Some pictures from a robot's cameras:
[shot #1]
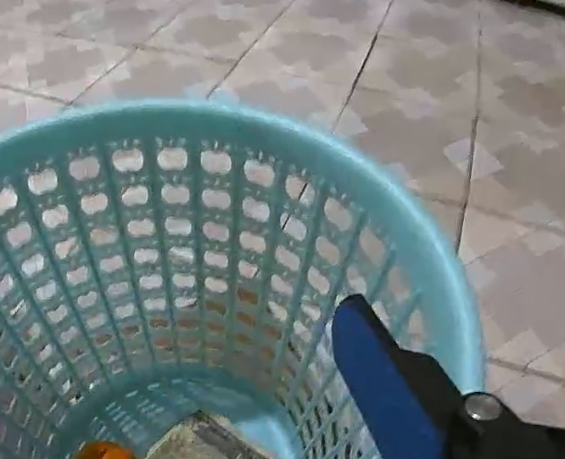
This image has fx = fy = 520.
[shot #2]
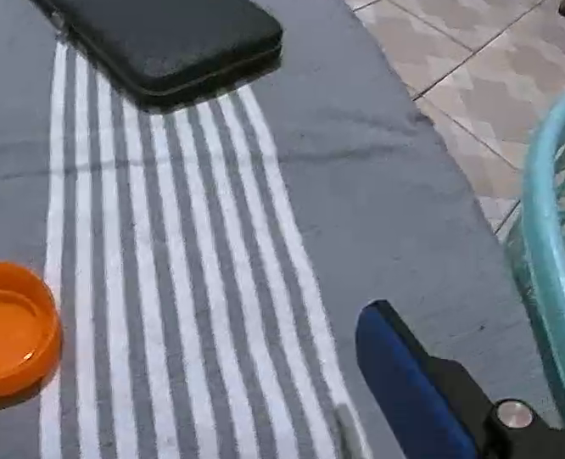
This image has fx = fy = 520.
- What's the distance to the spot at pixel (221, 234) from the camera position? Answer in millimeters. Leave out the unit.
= 173
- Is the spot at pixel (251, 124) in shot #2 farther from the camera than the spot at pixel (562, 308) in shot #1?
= no
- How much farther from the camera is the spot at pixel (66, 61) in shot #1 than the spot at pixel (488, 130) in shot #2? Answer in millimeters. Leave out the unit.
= 244
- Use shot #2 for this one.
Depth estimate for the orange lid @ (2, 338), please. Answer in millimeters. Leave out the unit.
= 129
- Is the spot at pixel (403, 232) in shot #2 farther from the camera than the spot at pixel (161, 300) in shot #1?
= no
